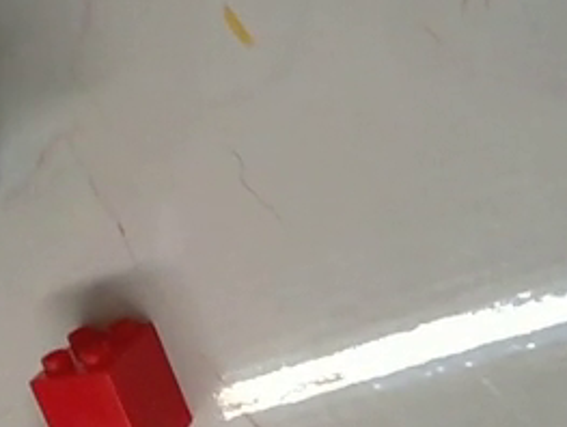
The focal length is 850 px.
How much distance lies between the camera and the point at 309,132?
23.5 cm

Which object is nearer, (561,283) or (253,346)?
(561,283)

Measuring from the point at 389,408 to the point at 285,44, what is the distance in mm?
112

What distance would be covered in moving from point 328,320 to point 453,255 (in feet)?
0.14

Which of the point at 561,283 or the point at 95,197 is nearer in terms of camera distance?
the point at 561,283

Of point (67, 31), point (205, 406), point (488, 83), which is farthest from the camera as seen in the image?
point (205, 406)

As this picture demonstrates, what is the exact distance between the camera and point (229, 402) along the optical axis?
10.86 inches

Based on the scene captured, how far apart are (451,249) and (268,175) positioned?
0.05m

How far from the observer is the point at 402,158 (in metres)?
0.23

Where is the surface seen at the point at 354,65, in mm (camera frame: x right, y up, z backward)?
(18, 38, -224)

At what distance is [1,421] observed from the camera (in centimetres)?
31.4

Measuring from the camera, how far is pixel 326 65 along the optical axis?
22.6 centimetres

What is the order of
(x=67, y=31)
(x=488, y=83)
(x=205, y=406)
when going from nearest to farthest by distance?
(x=488, y=83) → (x=67, y=31) → (x=205, y=406)

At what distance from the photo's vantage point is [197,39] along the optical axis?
0.23 meters

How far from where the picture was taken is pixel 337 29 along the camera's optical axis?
0.22 m

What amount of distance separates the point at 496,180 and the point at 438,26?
4.2 cm

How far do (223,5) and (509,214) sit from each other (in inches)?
3.68

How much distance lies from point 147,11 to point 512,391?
148 millimetres

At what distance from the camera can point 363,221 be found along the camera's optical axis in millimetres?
239

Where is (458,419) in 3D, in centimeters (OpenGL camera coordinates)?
(5.1, -6.0, -25.1)

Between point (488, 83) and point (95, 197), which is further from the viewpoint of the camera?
point (95, 197)

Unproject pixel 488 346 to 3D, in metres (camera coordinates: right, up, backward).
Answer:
(0.056, -0.037, -0.240)

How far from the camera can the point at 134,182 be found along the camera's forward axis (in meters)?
0.26
